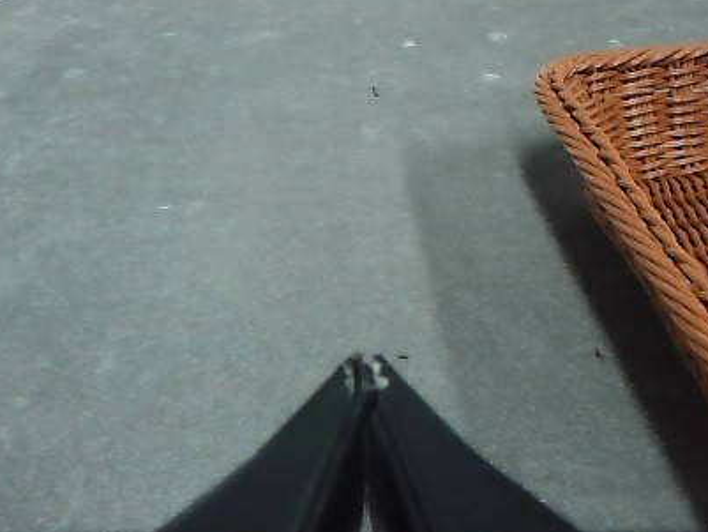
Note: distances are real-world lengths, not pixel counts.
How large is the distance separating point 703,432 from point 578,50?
1.111ft

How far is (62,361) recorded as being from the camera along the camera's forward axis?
0.314m

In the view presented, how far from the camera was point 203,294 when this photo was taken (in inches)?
13.54

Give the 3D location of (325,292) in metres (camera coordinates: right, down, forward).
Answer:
(-0.012, 0.011, 0.339)

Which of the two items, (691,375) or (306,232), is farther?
(306,232)

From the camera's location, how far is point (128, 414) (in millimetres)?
290

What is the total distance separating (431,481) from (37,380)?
0.251 m

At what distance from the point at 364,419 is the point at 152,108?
42.4 centimetres

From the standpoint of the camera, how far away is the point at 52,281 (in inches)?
14.07

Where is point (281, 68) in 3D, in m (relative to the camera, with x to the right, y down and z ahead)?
(-0.050, -0.136, 0.543)

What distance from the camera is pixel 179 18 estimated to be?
641 mm

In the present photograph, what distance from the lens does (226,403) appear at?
291mm

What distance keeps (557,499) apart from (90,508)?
14.5 cm

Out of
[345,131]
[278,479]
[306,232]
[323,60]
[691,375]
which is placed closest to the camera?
[278,479]

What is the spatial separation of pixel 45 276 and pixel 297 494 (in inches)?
11.90

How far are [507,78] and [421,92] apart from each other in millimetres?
59

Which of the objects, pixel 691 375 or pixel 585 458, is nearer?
pixel 585 458

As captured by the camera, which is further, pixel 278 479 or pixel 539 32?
pixel 539 32

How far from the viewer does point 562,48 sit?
1.778 feet

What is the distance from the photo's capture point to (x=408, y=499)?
0.290ft

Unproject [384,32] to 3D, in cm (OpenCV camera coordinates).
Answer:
(2.2, -17.4, 58.7)

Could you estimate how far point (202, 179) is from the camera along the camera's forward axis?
16.64 inches

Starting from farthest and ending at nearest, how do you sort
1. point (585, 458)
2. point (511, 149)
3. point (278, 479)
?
1. point (511, 149)
2. point (585, 458)
3. point (278, 479)
